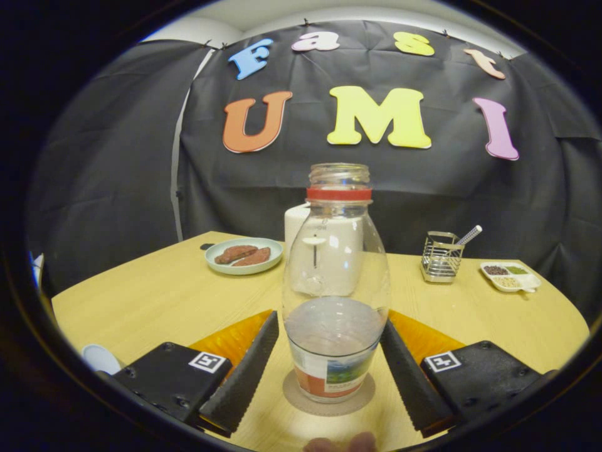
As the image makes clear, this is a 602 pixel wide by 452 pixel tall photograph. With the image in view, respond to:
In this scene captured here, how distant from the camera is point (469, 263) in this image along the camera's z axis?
15.31 inches

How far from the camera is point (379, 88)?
0.54 meters

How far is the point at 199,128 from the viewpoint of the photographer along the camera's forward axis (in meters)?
0.87

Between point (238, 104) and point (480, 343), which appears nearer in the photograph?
point (480, 343)

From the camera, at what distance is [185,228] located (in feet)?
3.26

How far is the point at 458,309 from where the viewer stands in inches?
9.53

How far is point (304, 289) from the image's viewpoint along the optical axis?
98mm

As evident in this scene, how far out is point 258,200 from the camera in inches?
30.63

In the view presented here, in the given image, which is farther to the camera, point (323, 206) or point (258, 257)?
point (258, 257)

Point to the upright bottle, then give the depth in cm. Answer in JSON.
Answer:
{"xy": [336, 282], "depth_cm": 9.2}

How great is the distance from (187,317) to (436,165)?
768mm

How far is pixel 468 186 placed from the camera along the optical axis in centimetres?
47.6

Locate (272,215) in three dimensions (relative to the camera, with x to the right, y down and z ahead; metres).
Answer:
(-0.107, -0.047, 0.761)

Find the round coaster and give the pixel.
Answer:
[329,402]

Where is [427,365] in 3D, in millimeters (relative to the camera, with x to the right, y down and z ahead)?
(52, 69, 55)

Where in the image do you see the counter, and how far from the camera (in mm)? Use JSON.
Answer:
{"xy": [170, 295], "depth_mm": 353}

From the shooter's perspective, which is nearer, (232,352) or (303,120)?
(232,352)

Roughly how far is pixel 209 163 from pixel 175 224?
412mm

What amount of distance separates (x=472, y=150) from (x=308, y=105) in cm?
60.7

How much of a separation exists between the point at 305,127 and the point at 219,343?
0.75 meters
